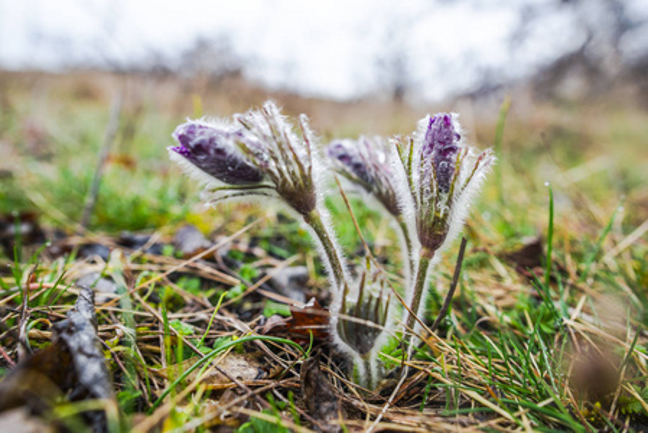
- Range to the purple flower bud at 215,153?
- 144 mm
- Give me the range from the camera to the dead brown leaf at 231,370.
- 151 mm
- What distance is the hairy flower stem at 419,286 from the camera at?
- 152 mm
- Based on this photo, what's the distance between the small dry stick at 452,286 and the hairy flower stem at 419,286?
- 10 mm
